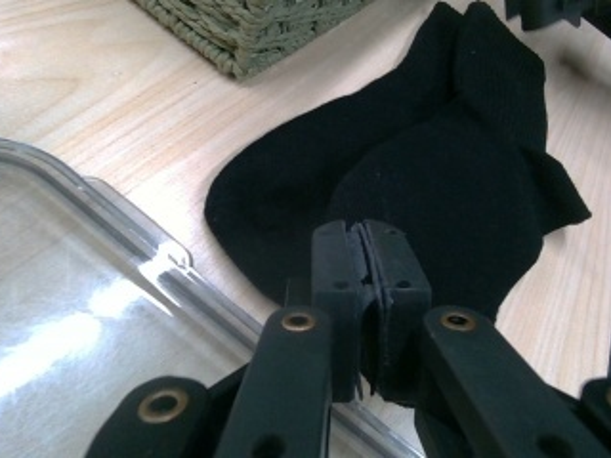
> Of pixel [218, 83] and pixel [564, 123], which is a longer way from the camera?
Pixel [564, 123] is deeper.
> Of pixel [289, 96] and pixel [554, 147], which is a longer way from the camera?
Pixel [554, 147] is deeper.
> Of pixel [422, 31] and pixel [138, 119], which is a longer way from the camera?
Pixel [422, 31] is deeper.
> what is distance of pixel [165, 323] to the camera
12.1 centimeters.
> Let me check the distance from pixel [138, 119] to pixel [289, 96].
Around 6.7 centimeters.
